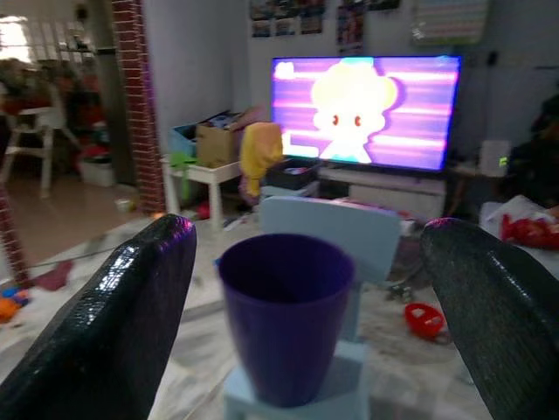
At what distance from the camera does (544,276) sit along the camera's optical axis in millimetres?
67

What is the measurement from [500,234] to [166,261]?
1.242 metres

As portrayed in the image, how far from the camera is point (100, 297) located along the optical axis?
0.202ft

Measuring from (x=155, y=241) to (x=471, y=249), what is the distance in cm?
6.9

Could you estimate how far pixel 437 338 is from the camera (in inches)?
51.54

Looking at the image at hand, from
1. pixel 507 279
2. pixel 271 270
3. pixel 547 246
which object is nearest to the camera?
pixel 507 279

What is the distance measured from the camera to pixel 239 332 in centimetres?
66.3

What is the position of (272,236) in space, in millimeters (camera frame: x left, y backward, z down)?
(12, -825, 78)

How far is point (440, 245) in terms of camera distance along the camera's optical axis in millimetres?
89

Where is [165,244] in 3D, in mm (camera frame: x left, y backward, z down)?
(25, -79, 9)

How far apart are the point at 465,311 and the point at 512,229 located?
115.4cm

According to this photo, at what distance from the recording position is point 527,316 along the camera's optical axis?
62 mm

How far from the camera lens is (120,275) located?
0.217ft

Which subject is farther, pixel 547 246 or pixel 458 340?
pixel 547 246

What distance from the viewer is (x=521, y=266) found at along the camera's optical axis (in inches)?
2.73

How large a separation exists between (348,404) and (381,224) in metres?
0.404

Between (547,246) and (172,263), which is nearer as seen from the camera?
(172,263)

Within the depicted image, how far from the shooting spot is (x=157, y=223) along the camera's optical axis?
0.090 metres

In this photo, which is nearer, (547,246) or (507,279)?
(507,279)

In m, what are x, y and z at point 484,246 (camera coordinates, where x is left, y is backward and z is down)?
(-0.045, -0.077, 0.009)

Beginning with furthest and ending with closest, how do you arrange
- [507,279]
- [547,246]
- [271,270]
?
[547,246] → [271,270] → [507,279]

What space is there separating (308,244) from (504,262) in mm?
753

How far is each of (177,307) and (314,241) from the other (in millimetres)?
733
